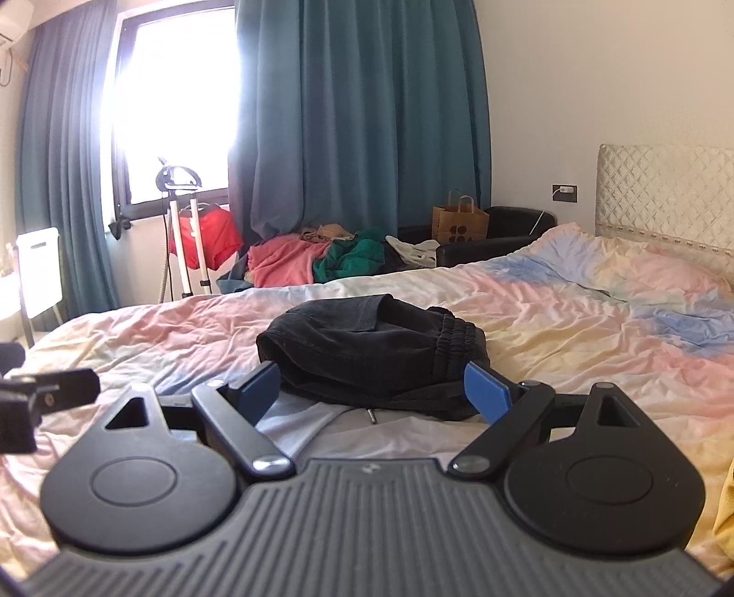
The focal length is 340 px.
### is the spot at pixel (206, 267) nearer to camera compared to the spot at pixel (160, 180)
No

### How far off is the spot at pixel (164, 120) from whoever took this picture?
5.1 feet

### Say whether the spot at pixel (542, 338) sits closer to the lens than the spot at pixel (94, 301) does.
Yes

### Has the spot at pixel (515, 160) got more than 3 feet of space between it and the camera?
Yes

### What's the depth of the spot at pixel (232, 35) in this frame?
5.0 feet

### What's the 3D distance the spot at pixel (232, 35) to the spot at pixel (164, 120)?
2.2 feet

